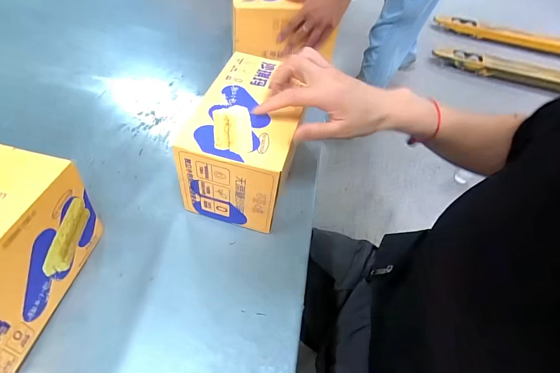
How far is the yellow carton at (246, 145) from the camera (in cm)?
43.5
